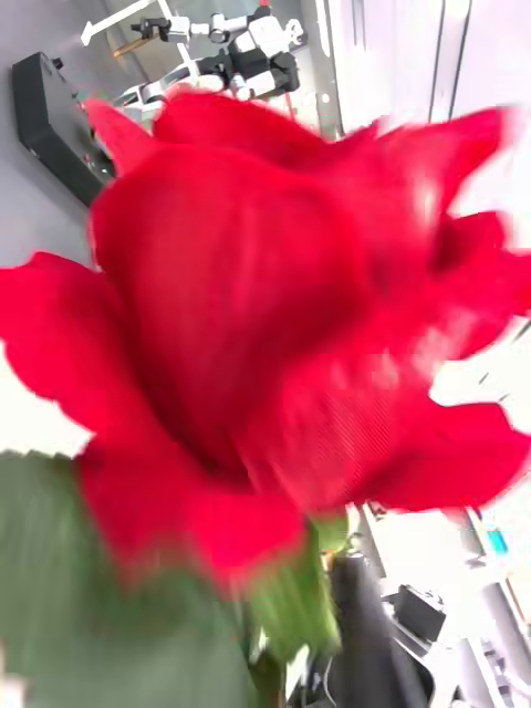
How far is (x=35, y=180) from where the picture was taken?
2137 mm

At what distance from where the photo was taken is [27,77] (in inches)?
86.78

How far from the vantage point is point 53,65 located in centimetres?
237.4

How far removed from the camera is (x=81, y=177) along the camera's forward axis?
237.5 centimetres

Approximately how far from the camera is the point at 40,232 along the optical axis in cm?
202.8

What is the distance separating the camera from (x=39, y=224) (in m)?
2.04

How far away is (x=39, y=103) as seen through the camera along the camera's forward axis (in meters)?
2.14

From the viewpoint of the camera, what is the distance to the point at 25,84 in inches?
86.33
